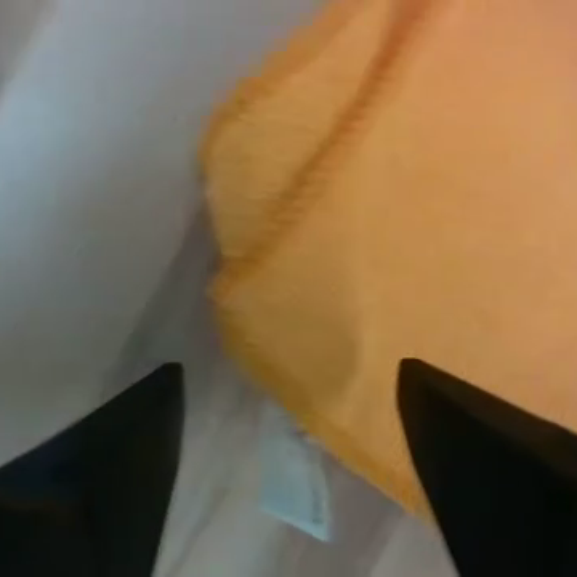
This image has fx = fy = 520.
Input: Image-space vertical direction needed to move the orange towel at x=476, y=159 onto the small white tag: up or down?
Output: Down.
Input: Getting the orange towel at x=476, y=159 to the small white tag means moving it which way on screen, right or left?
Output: Left.
